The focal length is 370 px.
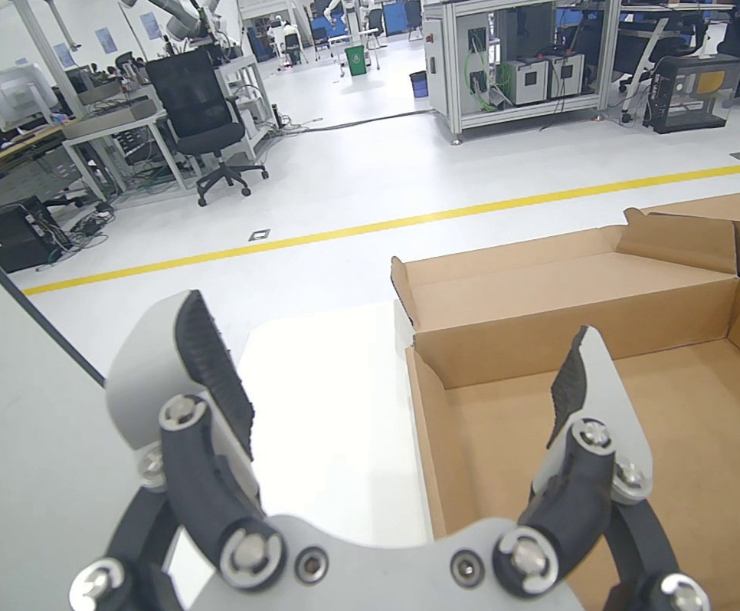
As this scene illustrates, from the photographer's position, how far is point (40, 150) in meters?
3.052

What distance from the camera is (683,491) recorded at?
0.242 meters

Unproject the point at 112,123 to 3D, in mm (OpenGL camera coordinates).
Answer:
(-2093, 1482, -2984)

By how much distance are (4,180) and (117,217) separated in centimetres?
81.6

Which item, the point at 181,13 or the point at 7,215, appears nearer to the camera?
the point at 7,215

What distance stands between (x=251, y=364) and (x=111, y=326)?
1.854 m

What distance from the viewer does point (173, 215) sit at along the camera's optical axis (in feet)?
9.407

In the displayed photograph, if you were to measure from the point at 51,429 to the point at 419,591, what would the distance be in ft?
1.936

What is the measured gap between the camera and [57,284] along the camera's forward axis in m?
2.376

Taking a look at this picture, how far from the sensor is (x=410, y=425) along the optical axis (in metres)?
0.353

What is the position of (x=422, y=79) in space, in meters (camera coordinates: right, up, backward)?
(0.572, 2.475, -3.966)

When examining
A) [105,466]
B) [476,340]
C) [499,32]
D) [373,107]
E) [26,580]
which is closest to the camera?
[476,340]

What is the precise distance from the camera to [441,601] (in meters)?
0.052

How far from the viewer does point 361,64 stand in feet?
17.542

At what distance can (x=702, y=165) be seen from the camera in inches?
77.33

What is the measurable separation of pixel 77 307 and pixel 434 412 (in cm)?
249.0

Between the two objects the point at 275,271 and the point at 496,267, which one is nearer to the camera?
the point at 496,267

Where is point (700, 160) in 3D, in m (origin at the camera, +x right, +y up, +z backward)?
(1.982, 0.874, -2.016)

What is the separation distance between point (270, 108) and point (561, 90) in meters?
2.926

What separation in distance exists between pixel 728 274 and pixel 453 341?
26.9 centimetres

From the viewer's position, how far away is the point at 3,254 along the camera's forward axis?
8.617 ft

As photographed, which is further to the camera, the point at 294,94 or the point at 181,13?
the point at 294,94

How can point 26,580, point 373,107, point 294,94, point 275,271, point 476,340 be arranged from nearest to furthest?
point 476,340 < point 26,580 < point 275,271 < point 373,107 < point 294,94
